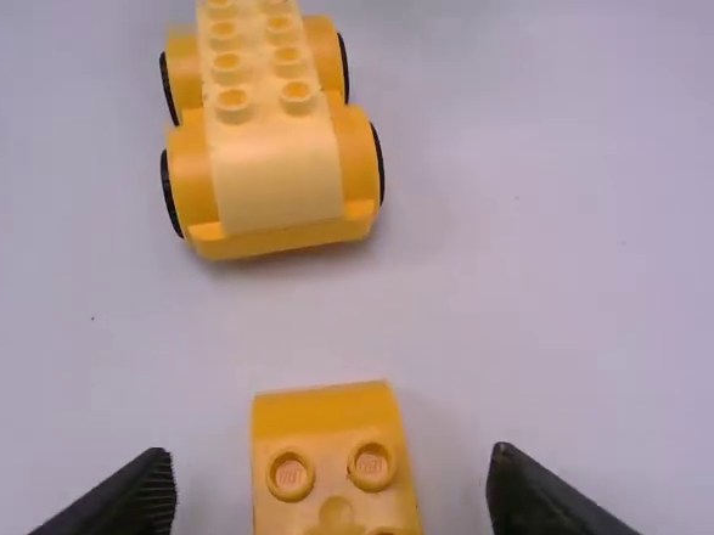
Input: How far away from the viewer does the studded block at (337, 480) sit?
Output: 3.5 inches
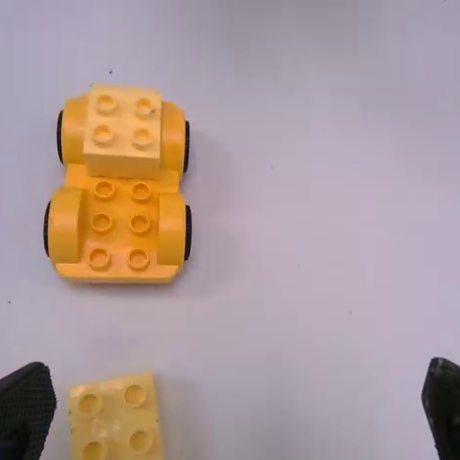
Input: How far away from the viewer does the block at (118, 424) sit?
Output: 5.6 inches
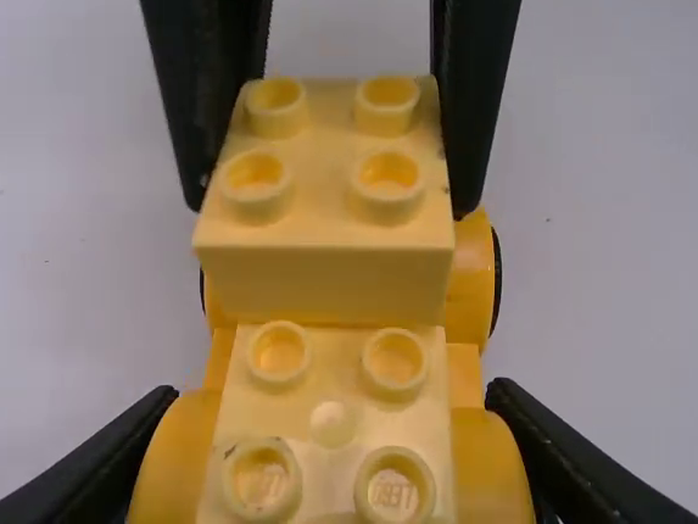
Input: How far away from the viewer does the pale yellow block at (327, 285) sit?
Output: 2.7 inches
